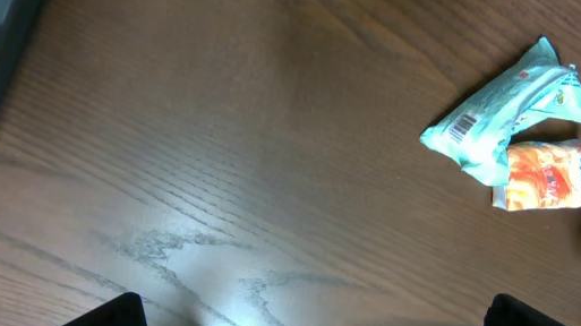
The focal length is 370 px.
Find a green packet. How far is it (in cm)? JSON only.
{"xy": [536, 93], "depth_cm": 26.1}
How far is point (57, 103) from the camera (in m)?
0.265
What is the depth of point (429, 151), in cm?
30.5
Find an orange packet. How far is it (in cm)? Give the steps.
Position in the image: (552, 166)
Opposite edges: (541, 143), (544, 207)
Span in pixels = √((544 − 541)² + (207 − 143)²) = 64 px
Actual span ≈ 5.2 cm
Depth = focal length × actual span / span in pixels = 370 × 5.2 / 64 = 30.1 cm
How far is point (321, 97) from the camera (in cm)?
28.7
